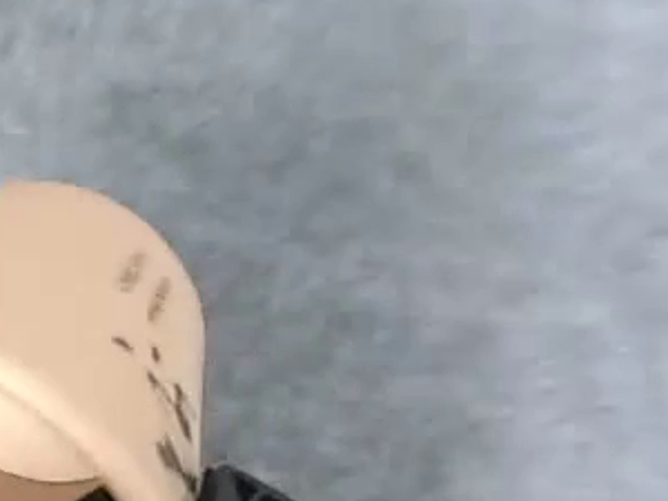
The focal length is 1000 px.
The surface at [395, 228] is at a depth of 0.356 m.
Seen from the camera, the surface at [381, 188] lies at a depth of 0.354 m.
Seen from the camera, the surface at [413, 136] lies at a depth of 0.360 m.
The surface at [288, 41] lies at a distance from the surface at [395, 228] of about 0.073 m.
The z-distance from the camera to the surface at [41, 59] is 0.303 m.
Measured from the camera, the surface at [288, 41] is 0.340 m away.
From the viewpoint of this photo, the surface at [535, 453] is 0.379 m away.
